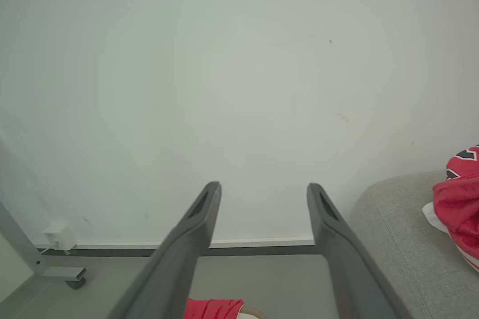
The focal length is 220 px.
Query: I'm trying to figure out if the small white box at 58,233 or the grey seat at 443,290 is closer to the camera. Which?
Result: the grey seat
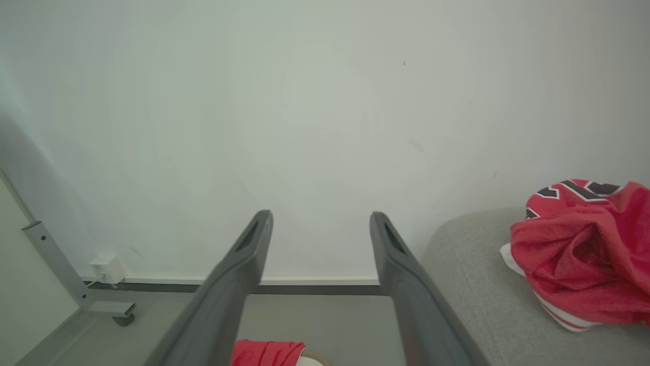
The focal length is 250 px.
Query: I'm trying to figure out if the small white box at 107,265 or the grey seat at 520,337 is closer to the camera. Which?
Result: the grey seat
